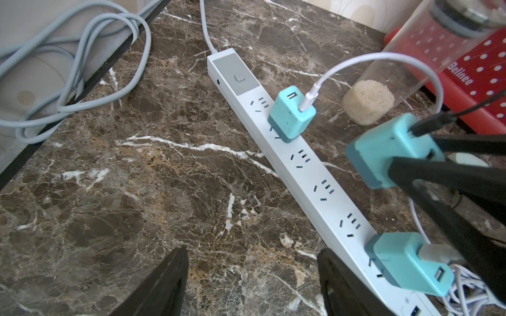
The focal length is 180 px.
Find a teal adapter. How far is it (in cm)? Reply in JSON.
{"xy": [392, 249], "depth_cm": 15.1}
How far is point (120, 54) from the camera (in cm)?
26.7
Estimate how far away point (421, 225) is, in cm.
23.6
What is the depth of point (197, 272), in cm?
17.8
